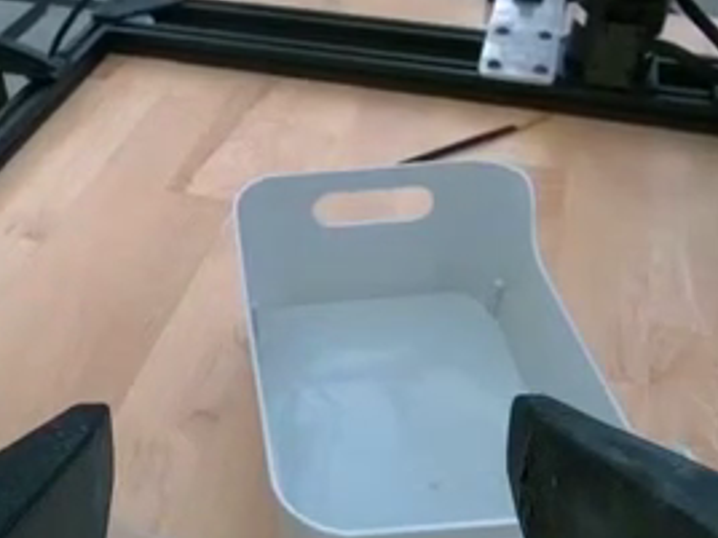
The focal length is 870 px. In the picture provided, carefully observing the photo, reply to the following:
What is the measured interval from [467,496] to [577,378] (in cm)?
6.8

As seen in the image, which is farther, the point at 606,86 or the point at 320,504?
the point at 606,86

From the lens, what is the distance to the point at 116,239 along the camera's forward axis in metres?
0.50

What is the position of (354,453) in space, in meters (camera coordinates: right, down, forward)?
(-0.003, 0.083, 0.393)

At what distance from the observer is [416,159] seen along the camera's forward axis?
1.894 feet

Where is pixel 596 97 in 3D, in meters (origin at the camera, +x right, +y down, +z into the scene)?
(0.156, -0.115, 0.613)

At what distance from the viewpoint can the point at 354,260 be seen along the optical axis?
0.45 metres

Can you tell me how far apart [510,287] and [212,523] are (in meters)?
0.18

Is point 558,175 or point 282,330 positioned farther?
point 558,175

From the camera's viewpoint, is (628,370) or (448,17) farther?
(448,17)

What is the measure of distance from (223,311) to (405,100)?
9.79 inches

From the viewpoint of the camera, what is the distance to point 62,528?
0.08 metres

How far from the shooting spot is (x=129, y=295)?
0.47 m

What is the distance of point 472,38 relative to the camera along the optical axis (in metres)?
0.67

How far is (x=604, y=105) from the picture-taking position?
615 mm

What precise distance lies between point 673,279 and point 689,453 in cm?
12.0

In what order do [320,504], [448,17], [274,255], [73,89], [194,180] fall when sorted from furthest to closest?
[448,17] > [73,89] > [194,180] > [274,255] > [320,504]

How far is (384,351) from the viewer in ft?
1.45

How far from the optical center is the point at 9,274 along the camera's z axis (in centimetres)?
47.3

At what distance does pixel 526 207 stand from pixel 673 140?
0.763ft

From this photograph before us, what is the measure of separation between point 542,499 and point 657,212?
0.47m

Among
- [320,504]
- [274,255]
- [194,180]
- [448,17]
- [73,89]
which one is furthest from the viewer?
[448,17]

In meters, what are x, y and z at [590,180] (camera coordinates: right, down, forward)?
(0.141, -0.055, 0.567)
